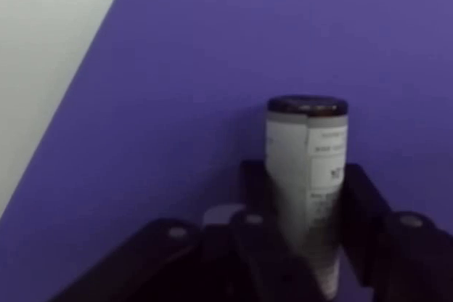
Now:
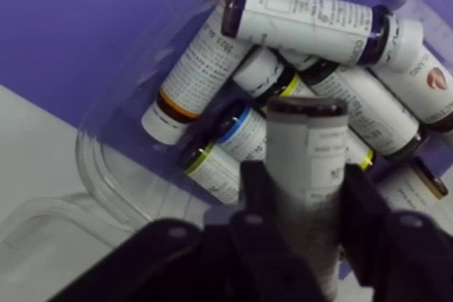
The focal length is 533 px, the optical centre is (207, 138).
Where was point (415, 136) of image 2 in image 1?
out of view
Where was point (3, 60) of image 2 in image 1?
out of view
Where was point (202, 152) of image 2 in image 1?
out of view
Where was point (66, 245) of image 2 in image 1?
out of view
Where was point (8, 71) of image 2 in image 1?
out of view
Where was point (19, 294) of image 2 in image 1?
out of view
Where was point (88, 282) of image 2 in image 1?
on the gripper
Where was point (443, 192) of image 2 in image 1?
out of view
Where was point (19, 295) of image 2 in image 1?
out of view
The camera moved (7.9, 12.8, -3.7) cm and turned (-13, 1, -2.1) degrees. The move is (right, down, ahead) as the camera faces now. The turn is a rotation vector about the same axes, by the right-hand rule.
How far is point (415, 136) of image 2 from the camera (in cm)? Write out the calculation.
Same point in image 1: out of view, so can't triangulate
Depth by eye: about 24.6 cm
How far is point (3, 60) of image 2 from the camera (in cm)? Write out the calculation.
Same point in image 1: out of view, so can't triangulate
Depth by eye: about 26.8 cm
